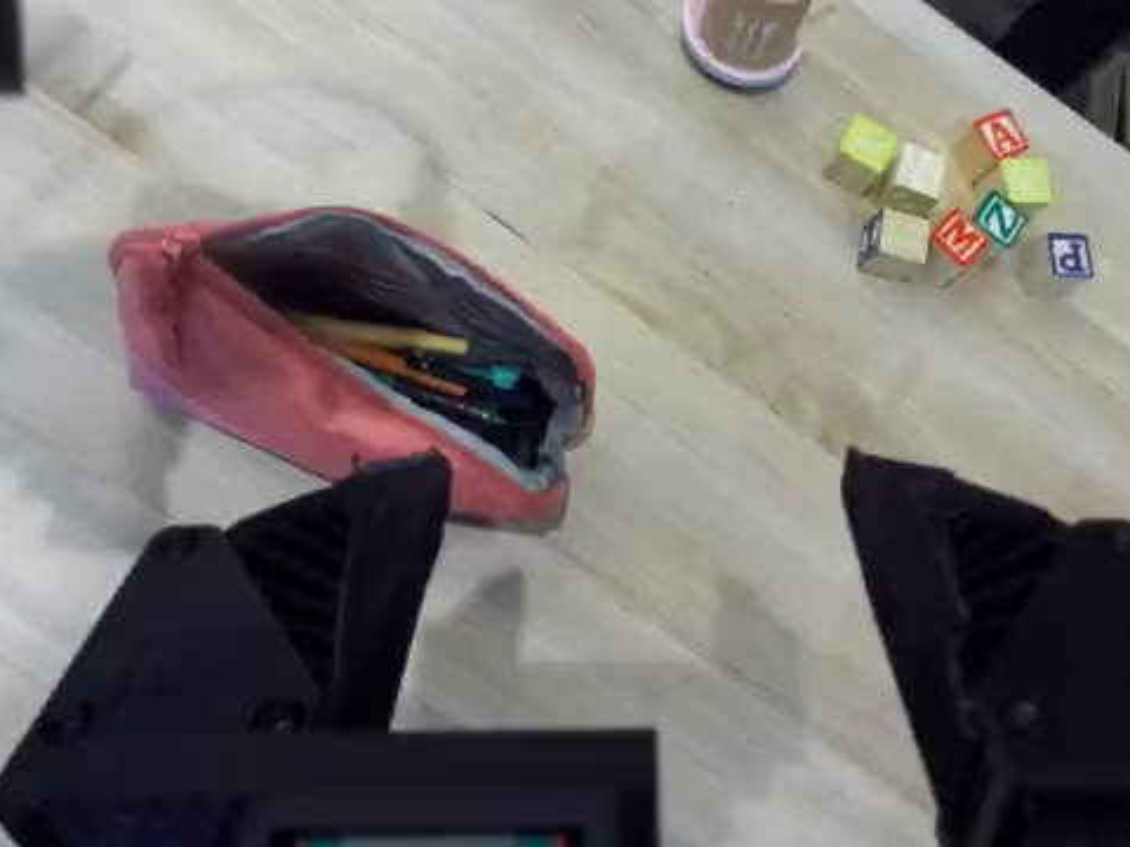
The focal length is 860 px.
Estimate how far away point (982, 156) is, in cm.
54.2
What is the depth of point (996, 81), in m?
0.587
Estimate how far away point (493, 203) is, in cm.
49.1
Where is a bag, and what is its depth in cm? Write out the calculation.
Pixel: (257, 375)
Edges: (111, 267), (592, 424)
Size in pixels = √((592 - 111)² + (424 - 267)²) = 506 px
Real size ≈ 22.6 cm
Distance from the camera = focal length · real size / size in pixels = 860 · 22.6 / 506 = 38.4 cm
